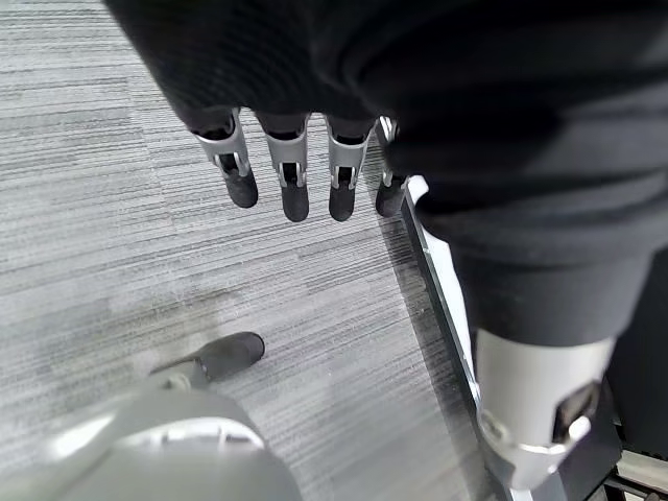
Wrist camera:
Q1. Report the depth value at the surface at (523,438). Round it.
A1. approximately 8 centimetres

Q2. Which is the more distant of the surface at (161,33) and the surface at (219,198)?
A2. the surface at (219,198)

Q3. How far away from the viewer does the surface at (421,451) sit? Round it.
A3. approximately 65 centimetres

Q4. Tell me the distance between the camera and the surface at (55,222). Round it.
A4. approximately 47 centimetres

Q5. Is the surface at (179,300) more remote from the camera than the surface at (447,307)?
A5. no

